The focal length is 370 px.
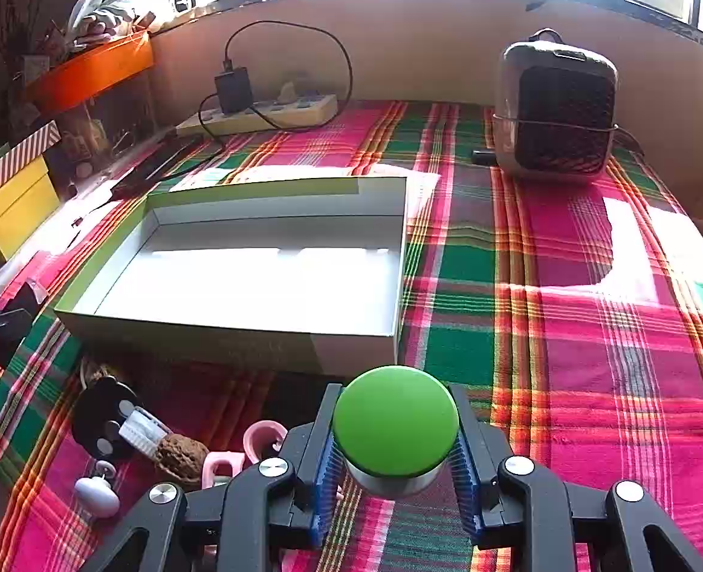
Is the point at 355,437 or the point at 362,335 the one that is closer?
the point at 355,437

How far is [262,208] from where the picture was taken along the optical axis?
0.302 m

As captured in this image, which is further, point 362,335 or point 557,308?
point 557,308

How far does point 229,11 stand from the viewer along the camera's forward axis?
48.8 cm

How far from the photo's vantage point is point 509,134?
0.290 m

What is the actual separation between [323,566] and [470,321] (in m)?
0.151

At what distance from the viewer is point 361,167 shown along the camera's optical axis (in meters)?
0.359

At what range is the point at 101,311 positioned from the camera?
251 mm

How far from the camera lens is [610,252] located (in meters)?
0.237

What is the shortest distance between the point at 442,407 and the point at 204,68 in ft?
2.330

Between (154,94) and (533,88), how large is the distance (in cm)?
68.0

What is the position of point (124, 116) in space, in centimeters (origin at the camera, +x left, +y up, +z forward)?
(43.0, 31.6, 54.9)

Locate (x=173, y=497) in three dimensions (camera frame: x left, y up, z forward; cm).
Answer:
(4.1, -4.6, 6.7)

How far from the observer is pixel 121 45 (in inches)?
17.39

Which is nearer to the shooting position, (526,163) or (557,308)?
(557,308)

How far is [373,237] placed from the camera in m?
0.271

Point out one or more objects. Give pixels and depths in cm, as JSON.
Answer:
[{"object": "grey heater", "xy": [557, 109], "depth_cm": 25.8}, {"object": "white knob", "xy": [96, 493], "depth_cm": 13.0}, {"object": "open white box", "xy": [225, 339], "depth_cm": 18.4}, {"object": "black disc", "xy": [104, 417], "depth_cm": 16.2}]

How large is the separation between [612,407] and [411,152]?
31.8 centimetres
